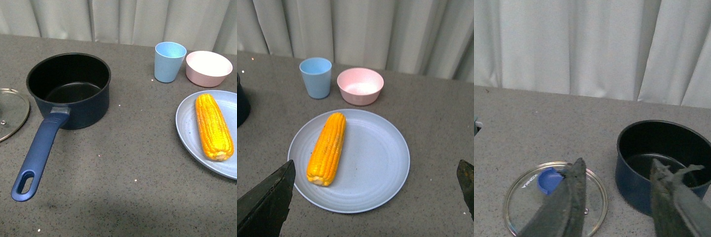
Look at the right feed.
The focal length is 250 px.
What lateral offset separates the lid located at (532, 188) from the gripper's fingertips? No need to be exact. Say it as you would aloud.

left one hundred fourteen millimetres

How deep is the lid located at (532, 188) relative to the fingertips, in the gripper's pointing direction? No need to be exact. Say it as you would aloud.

two hundred forty-one millimetres

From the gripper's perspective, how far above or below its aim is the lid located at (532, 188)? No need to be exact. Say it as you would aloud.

down two hundred fifty-five millimetres

